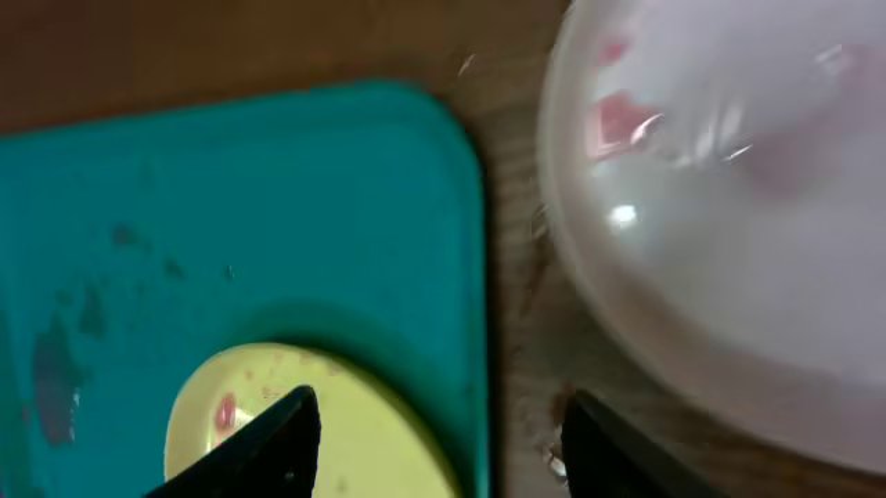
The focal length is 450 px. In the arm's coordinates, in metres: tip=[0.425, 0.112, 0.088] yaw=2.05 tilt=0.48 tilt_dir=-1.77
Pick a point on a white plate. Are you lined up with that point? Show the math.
White plate: at (720, 208)
Going straight down, the gripper lands at: (528, 306)
Error right in the image ~ 0.064 m
Error up in the image ~ 0.041 m
Image right, in the arm's axes = (cos(yaw), sin(yaw)) = (cos(2.05), sin(2.05)) = (-0.461, 0.887)
Image up, in the arm's axes = (-sin(yaw), cos(yaw)) = (-0.887, -0.461)
Move = error right * image right + error up * image up = 0.064 * (-0.461, 0.887) + 0.041 * (-0.887, -0.461) = (-0.066, 0.038) m
Goal = tip + move = (0.425, 0.112) + (-0.066, 0.038) = (0.359, 0.150) m
Length of the move = sqrt((-0.066)**2 + 0.038**2) = 0.076 m
Lined up (within 0.02 m)? 0.076 >= 0.02, so no
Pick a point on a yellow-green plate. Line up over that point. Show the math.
Yellow-green plate: at (363, 446)
Going straight down, the gripper lands at: (528, 306)
Error right in the image ~ -0.077 m
Error up in the image ~ -0.077 m
Image right, in the arm's axes = (cos(yaw), sin(yaw)) = (cos(2.05), sin(2.05)) = (-0.461, 0.887)
Image up, in the arm's axes = (-sin(yaw), cos(yaw)) = (-0.887, -0.461)
Move = error right * image right + error up * image up = -0.077 * (-0.461, 0.887) + (-0.077) * (-0.887, -0.461) = (0.104, -0.033) m
Goal = tip + move = (0.425, 0.112) + (0.104, -0.033) = (0.529, 0.079) m
Length of the move = sqrt(0.104**2 + (-0.033)**2) = 0.109 m
Lined up before the move (within 0.02 m)? 0.109 >= 0.02, so no
